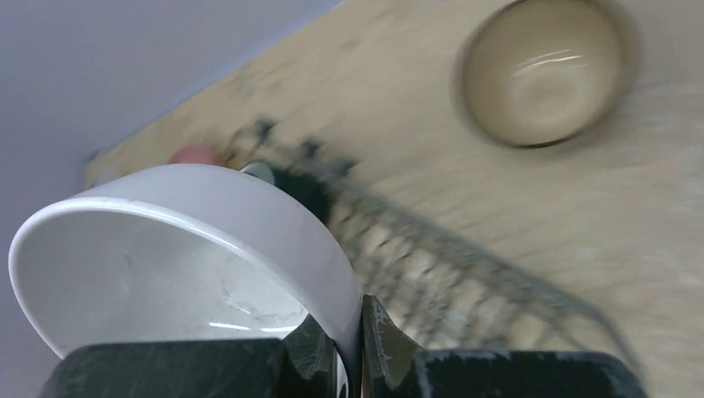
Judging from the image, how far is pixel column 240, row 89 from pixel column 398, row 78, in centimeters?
roughly 27.9 centimeters
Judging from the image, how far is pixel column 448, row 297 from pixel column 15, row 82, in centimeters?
roughly 72.1 centimeters
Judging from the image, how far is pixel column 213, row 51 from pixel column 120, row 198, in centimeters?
roughly 58.0 centimeters
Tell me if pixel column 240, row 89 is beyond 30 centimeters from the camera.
yes
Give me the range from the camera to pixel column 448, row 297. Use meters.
roughly 0.378 meters
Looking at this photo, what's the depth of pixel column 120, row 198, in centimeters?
roughly 9.3 centimeters
